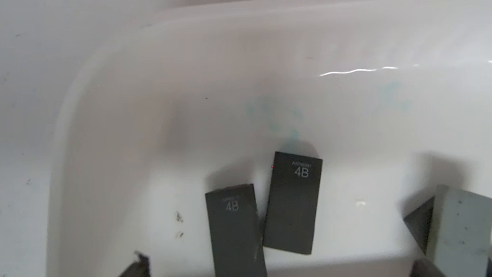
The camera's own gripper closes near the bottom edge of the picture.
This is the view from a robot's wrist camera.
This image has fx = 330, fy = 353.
With respect to the fingers, the grey-blue eraser at pixel (x=461, y=238) is located on the right.
